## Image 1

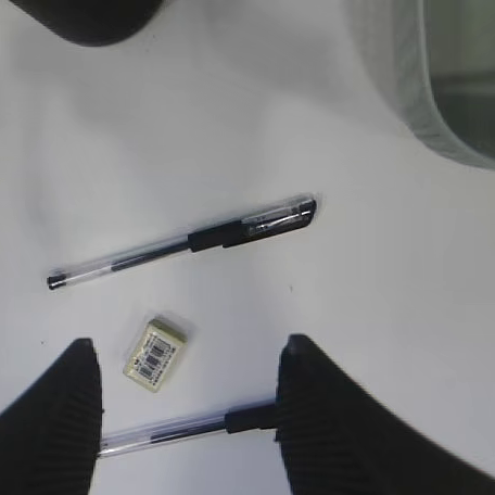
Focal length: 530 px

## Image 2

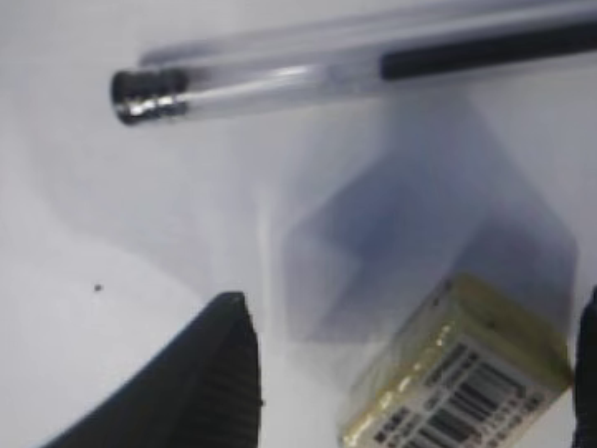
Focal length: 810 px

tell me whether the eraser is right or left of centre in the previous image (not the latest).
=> Left
